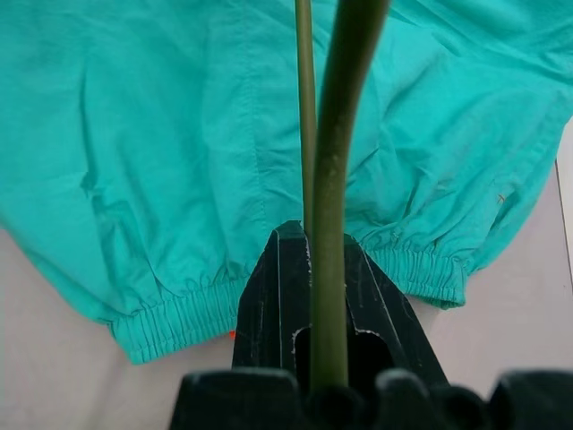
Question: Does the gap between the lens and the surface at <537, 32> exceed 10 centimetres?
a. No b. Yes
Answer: b

